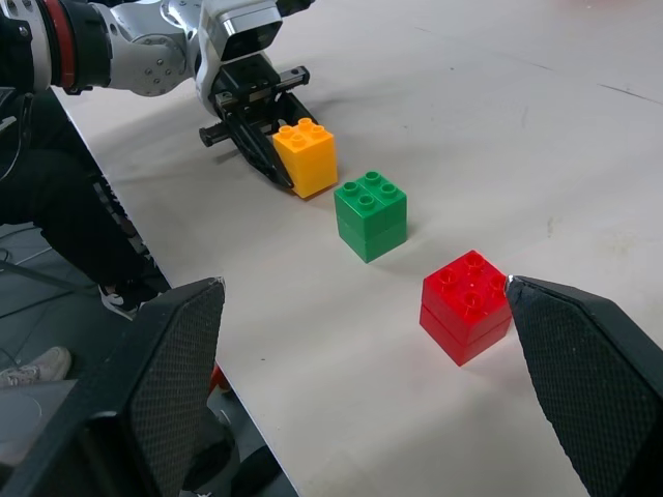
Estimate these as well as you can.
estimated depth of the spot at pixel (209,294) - 8.6 centimeters
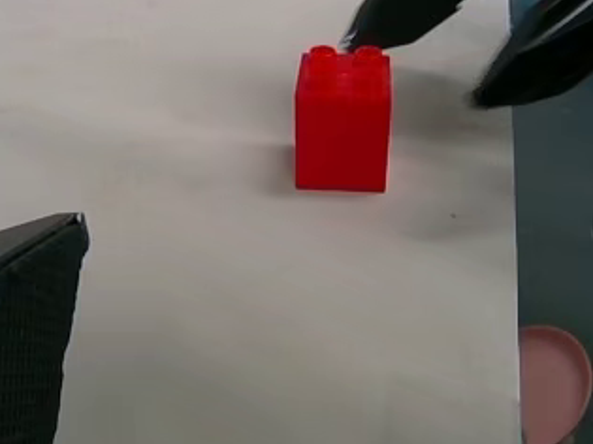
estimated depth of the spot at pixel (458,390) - 18.7 centimeters
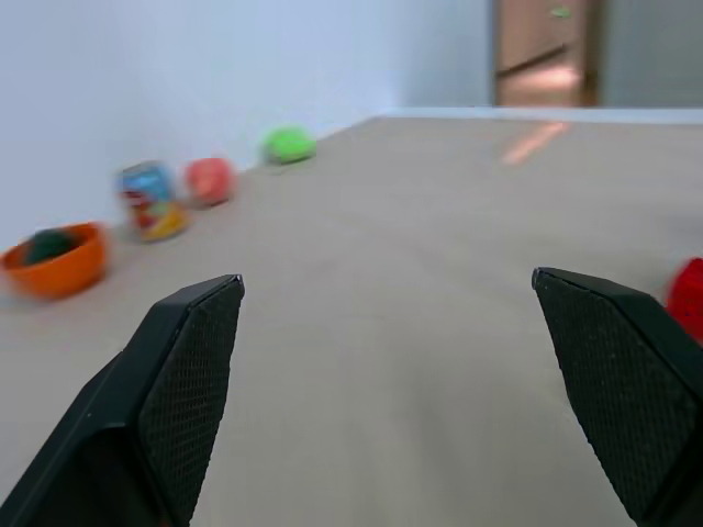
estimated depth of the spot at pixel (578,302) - 8.4 centimeters
